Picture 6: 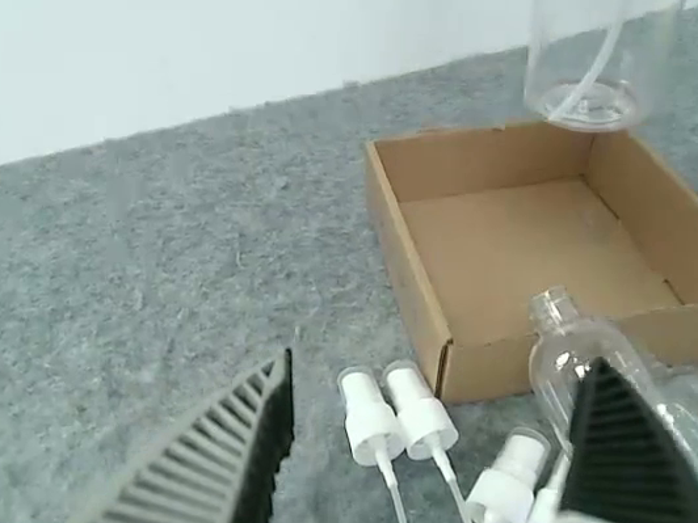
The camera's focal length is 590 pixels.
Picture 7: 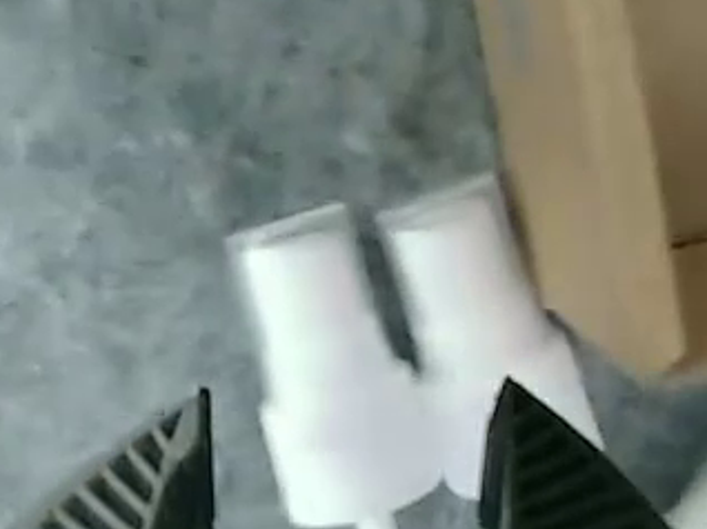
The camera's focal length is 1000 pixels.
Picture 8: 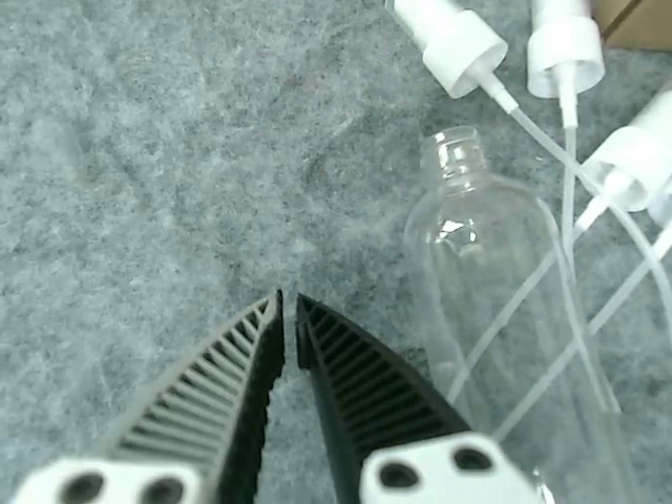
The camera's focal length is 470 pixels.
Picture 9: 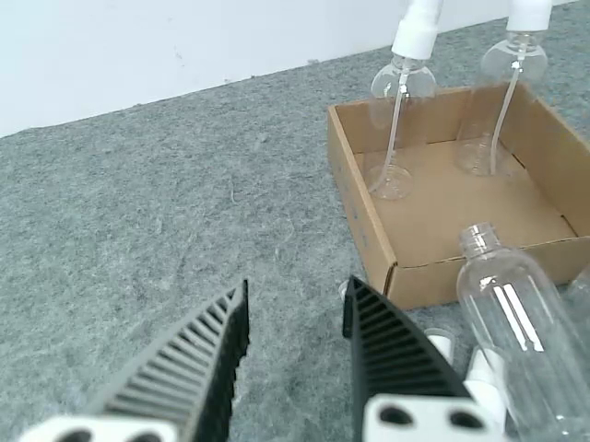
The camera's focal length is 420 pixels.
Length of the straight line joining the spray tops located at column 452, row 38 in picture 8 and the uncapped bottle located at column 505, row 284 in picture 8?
3.1 inches
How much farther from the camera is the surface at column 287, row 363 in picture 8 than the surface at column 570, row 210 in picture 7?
0.8 inches
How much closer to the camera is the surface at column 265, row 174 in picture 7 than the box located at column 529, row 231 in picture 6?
8.5 inches
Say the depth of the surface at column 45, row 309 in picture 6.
13.3 inches
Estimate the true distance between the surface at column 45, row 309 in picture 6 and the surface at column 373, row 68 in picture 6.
12.7 inches
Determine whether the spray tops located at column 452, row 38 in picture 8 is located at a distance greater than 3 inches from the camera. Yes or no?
yes
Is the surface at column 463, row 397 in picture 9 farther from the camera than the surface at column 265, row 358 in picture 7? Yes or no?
no
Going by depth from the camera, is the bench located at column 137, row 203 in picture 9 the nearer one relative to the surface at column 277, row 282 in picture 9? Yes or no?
no
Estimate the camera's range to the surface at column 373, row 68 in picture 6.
20.1 inches
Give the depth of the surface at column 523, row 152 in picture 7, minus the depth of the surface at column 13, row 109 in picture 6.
-11.7 inches
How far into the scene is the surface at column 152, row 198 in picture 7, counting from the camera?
6.0 inches
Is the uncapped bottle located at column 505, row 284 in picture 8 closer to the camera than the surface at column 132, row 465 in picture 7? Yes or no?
no
